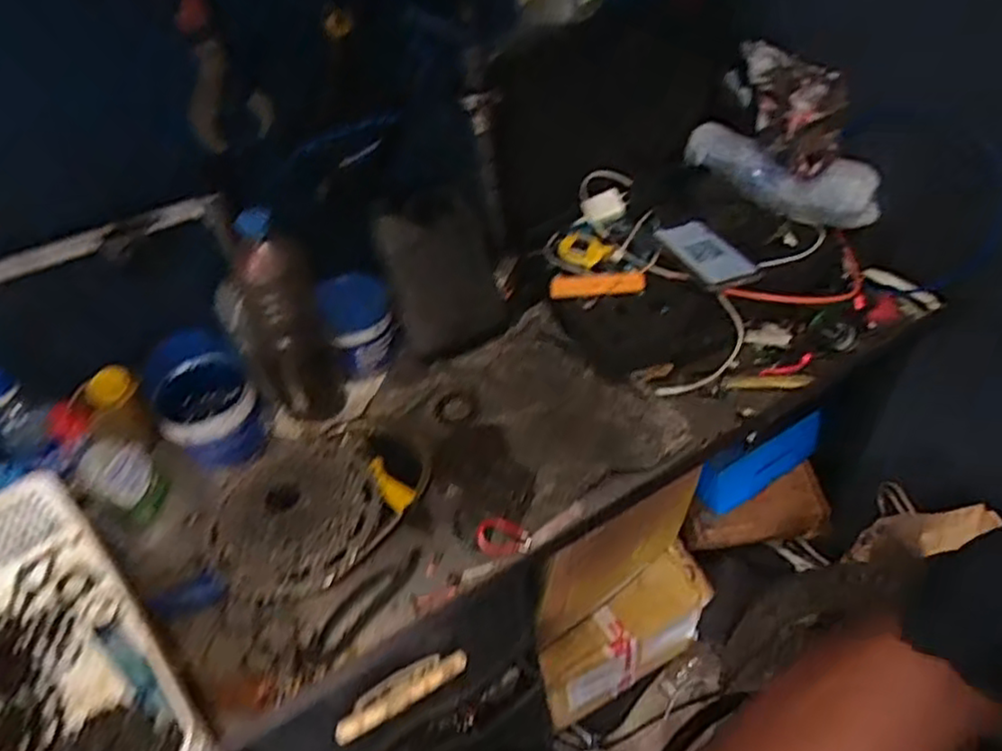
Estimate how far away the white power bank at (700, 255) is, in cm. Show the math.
Endpoints: (654, 232), (758, 277)
True span: about 13.9 cm
Apparent span = sqrt((758 - 654)^2 + (277 - 232)^2) = 113 px
Focal length: about 690 px
Depth = focal length * true span / apparent span = 690 * 13.9 / 113 = 84.9 cm
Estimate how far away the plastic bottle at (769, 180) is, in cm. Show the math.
Endpoints: (684, 152), (878, 205)
True span: about 26.3 cm
Apparent span = sqrt((878 - 684)^2 + (205 - 152)^2) = 201 px
Depth = focal length * true span / apparent span = 690 * 26.3 / 201 = 90.3 cm
